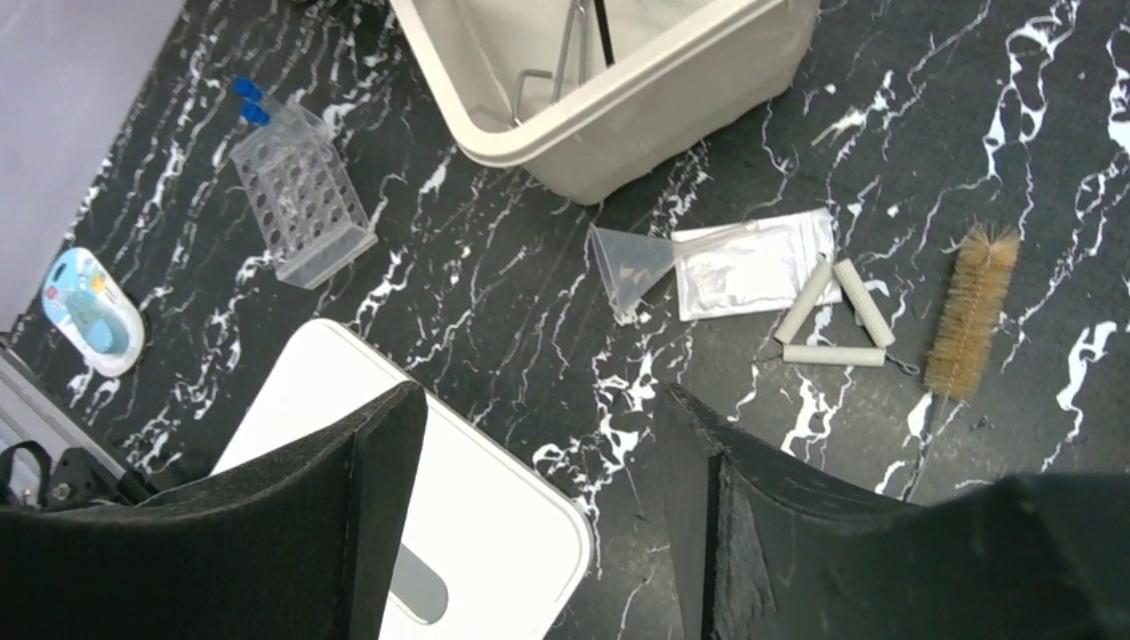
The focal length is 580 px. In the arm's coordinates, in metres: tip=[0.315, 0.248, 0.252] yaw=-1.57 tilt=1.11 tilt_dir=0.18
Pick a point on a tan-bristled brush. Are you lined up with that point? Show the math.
Tan-bristled brush: at (986, 256)
Going straight down, the gripper lands at: (676, 425)
Offset right in the picture ≈ 0.174 m
Offset up in the picture ≈ 0.085 m
Picture right, in the arm's axes = (cos(yaw), sin(yaw)) = (cos(-1.57), sin(-1.57)) = (0.001, -1.000)
Picture up, in the arm's axes = (-sin(yaw), cos(yaw)) = (1.000, 0.001)
Move = offset right × picture right + offset up × picture up = 0.174 × (0.001, -1.000) + 0.085 × (1.000, 0.001) = (0.085, -0.174) m
Target = tip + move = (0.315, 0.248) + (0.085, -0.174) = (0.400, 0.074) m
Distance to move = √(0.085² + (-0.174)²) = 0.194 m
Lined up (within 0.02 m)? 0.194 ≥ 0.02, so no
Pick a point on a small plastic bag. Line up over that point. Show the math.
Small plastic bag: at (740, 279)
Going straight down, the gripper lands at: (676, 425)
Offset right in the picture ≈ 0.046 m
Offset up in the picture ≈ 0.091 m
Picture right, in the arm's axes = (cos(yaw), sin(yaw)) = (cos(-1.57), sin(-1.57)) = (0.001, -1.000)
Picture up, in the arm's axes = (-sin(yaw), cos(yaw)) = (1.000, 0.001)
Move = offset right × picture right + offset up × picture up = 0.046 × (0.001, -1.000) + 0.091 × (1.000, 0.001) = (0.091, -0.046) m
Target = tip + move = (0.315, 0.248) + (0.091, -0.046) = (0.406, 0.202) m
Distance to move = √(0.091² + (-0.046)²) = 0.102 m
Lined up already (within 0.02 m)? 0.102 ≥ 0.02, so no
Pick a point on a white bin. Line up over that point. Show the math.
White bin: at (708, 52)
Going straight down, the gripper lands at: (676, 425)
Offset right in the picture ≈ 0.043 m
Offset up in the picture ≈ 0.170 m
Picture right, in the arm's axes = (cos(yaw), sin(yaw)) = (cos(-1.57), sin(-1.57)) = (0.001, -1.000)
Picture up, in the arm's axes = (-sin(yaw), cos(yaw)) = (1.000, 0.001)
Move = offset right × picture right + offset up × picture up = 0.043 × (0.001, -1.000) + 0.170 × (1.000, 0.001) = (0.170, -0.043) m
Target = tip + move = (0.315, 0.248) + (0.170, -0.043) = (0.485, 0.205) m
Distance to move = √(0.170² + (-0.043)²) = 0.175 m
Lined up already (within 0.02 m)? 0.175 ≥ 0.02, so no
